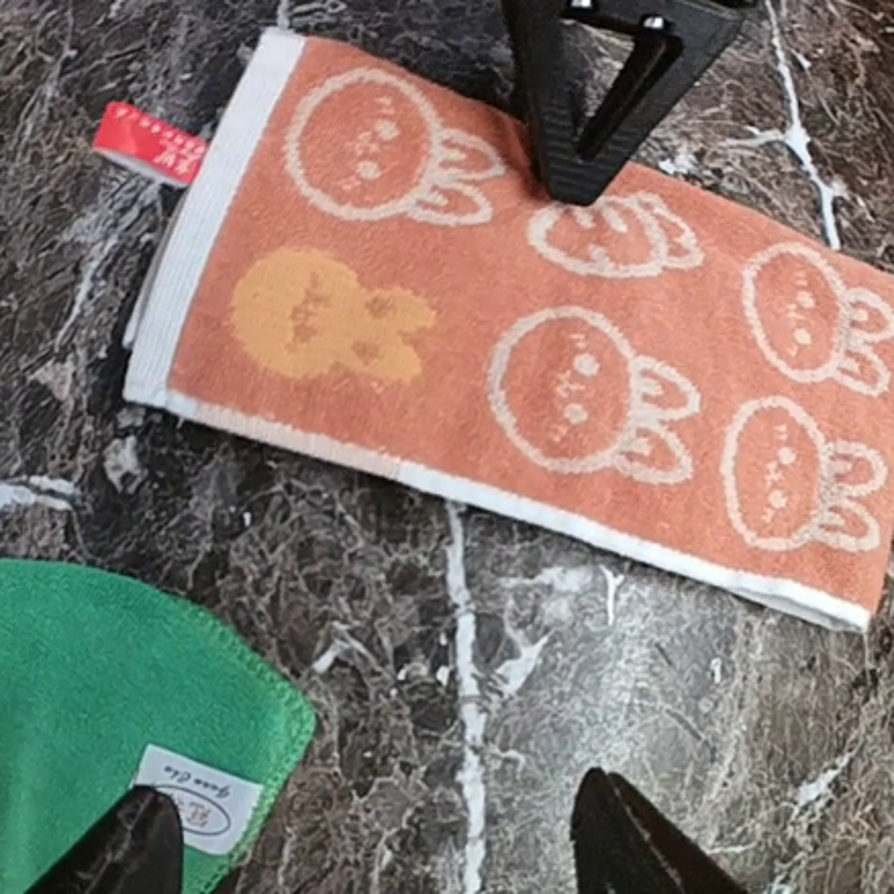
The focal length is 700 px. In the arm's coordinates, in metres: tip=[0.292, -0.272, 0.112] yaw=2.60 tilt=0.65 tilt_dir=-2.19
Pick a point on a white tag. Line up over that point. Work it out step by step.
White tag: at (213, 801)
Spot straight below the gripper: (356, 718)
Gap right in the picture ≈ -0.041 m
Gap up in the picture ≈ -0.023 m
Picture right, in the arm's axes = (cos(yaw), sin(yaw)) = (cos(2.60), sin(2.60)) = (-0.857, 0.516)
Picture up, in the arm's axes = (-sin(yaw), cos(yaw)) = (-0.516, -0.857)
Move = gap right × picture right + gap up × picture up = -0.041 × (-0.857, 0.516) + (-0.023) × (-0.516, -0.857) = (0.047, -0.001) m
New position = tip + move = (0.292, -0.272) + (0.047, -0.001) = (0.339, -0.273) m
Distance to move = √(0.047² + (-0.001)²) = 0.047 m
Lined up already (within 0.02 m)? 0.047 ≥ 0.02, so no
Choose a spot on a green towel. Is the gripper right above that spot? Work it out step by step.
Green towel: at (5, 705)
Spot straight below the gripper: (356, 718)
Gap right in the picture ≈ -0.100 m
Gap up in the picture ≈ 0.002 m
Picture right, in the arm's axes = (cos(yaw), sin(yaw)) = (cos(2.60), sin(2.60)) = (-0.857, 0.516)
Picture up, in the arm's axes = (-sin(yaw), cos(yaw)) = (-0.516, -0.857)
Move = gap right × picture right + gap up × picture up = -0.100 × (-0.857, 0.516) + 0.002 × (-0.516, -0.857) = (0.085, -0.053) m
New position = tip + move = (0.292, -0.272) + (0.085, -0.053) = (0.377, -0.325) m
Distance to move = √(0.085² + (-0.053)²) = 0.100 m
Lined up (within 0.02 m)? 0.100 ≥ 0.02, so no
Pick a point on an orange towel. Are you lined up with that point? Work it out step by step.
Orange towel: at (650, 374)
Spot straight below the gripper: (356, 718)
Gap right in the picture ≈ 0.090 m
Gap up in the picture ≈ 0.097 m
Picture right, in the arm's axes = (cos(yaw), sin(yaw)) = (cos(2.60), sin(2.60)) = (-0.857, 0.516)
Picture up, in the arm's axes = (-sin(yaw), cos(yaw)) = (-0.516, -0.857)
Move = gap right × picture right + gap up × picture up = 0.090 × (-0.857, 0.516) + 0.097 × (-0.516, -0.857) = (-0.127, -0.037) m
New position = tip + move = (0.292, -0.272) + (-0.127, -0.037) = (0.165, -0.309) m
Distance to move = √((-0.127)² + (-0.037)²) = 0.132 m
Lined up (within 0.02 m)? 0.132 ≥ 0.02, so no
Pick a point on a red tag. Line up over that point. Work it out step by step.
Red tag: at (141, 143)
Spot straight below the gripper: (356, 718)
Gap right in the picture ≈ -0.071 m
Gap up in the picture ≈ 0.185 m
Picture right, in the arm's axes = (cos(yaw), sin(yaw)) = (cos(2.60), sin(2.60)) = (-0.857, 0.516)
Picture up, in the arm's axes = (-sin(yaw), cos(yaw)) = (-0.516, -0.857)
Move = gap right × picture right + gap up × picture up = -0.071 × (-0.857, 0.516) + 0.185 × (-0.516, -0.857) = (-0.035, -0.195) m
New position = tip + move = (0.292, -0.272) + (-0.035, -0.195) = (0.257, -0.467) m
Distance to move = √((-0.035)² + (-0.195)²) = 0.198 m
Lined up already (within 0.02 m)? 0.198 ≥ 0.02, so no
